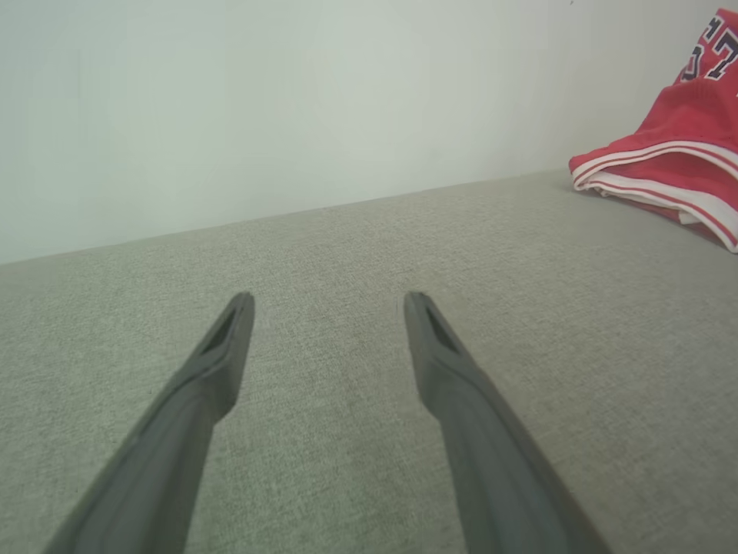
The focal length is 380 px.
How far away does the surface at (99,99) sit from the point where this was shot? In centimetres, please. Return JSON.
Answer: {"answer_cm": 39.5}
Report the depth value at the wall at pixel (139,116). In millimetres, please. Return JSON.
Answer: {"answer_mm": 421}
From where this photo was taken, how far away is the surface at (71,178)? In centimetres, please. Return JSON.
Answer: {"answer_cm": 41.3}
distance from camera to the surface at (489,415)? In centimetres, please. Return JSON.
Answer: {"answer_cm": 7.1}
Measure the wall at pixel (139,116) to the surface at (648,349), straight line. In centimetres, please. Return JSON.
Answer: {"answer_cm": 52.3}
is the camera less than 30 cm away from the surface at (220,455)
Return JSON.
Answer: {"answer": true}
